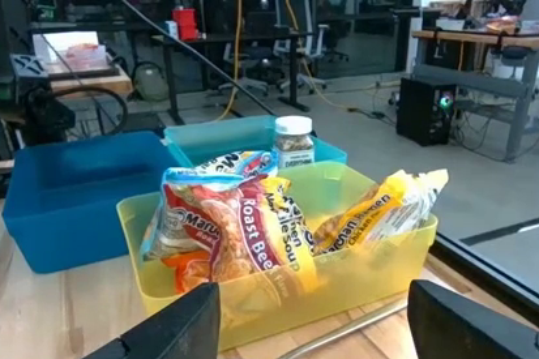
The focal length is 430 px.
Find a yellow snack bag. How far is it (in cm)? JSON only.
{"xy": [392, 210], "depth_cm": 33.0}
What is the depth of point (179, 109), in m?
4.208
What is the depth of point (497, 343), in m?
0.071
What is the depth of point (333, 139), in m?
3.509
